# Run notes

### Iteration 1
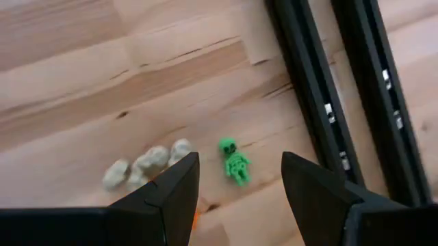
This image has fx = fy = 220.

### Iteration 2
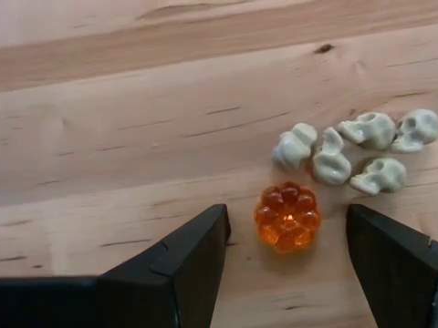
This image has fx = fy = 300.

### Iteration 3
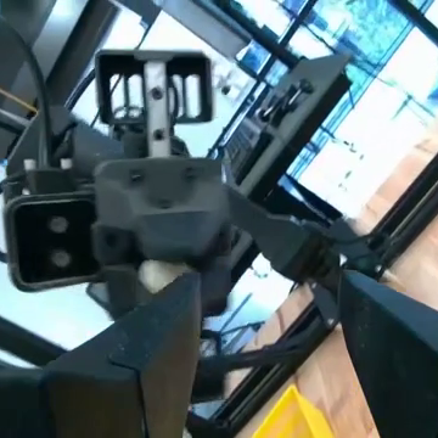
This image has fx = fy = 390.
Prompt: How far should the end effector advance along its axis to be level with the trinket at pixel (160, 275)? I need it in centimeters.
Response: 6.3 cm.

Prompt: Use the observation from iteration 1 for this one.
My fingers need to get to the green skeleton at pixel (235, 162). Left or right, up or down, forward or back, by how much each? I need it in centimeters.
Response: Left: 0.3 cm, down: 2.2 cm, forward: 3.6 cm.

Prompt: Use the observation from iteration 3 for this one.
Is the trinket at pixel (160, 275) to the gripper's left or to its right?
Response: Left.

